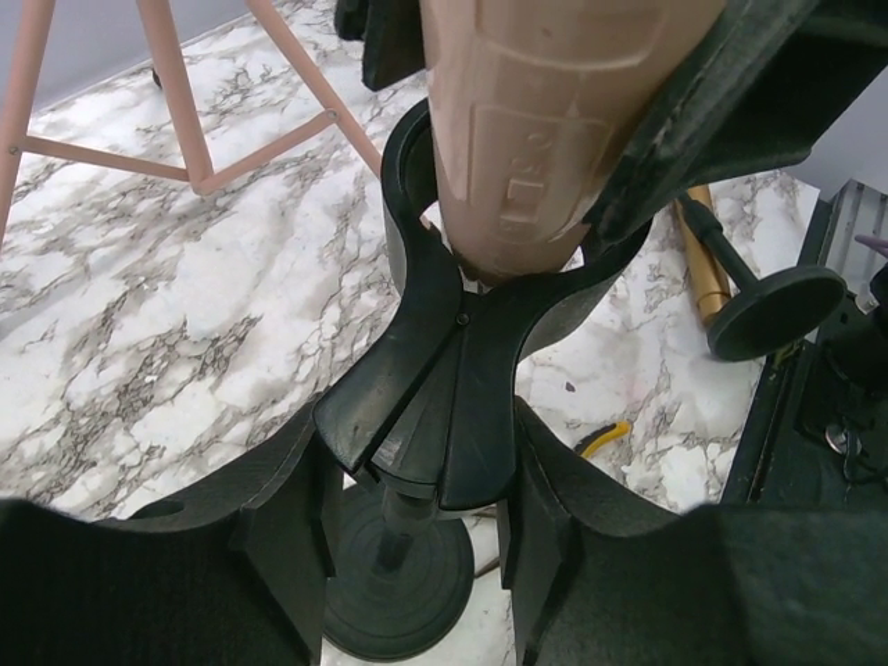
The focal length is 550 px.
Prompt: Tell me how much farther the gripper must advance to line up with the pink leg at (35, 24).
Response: 23.7 centimetres

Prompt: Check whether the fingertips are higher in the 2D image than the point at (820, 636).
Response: yes

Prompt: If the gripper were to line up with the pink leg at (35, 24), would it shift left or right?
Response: left

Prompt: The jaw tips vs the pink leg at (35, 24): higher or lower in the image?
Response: lower

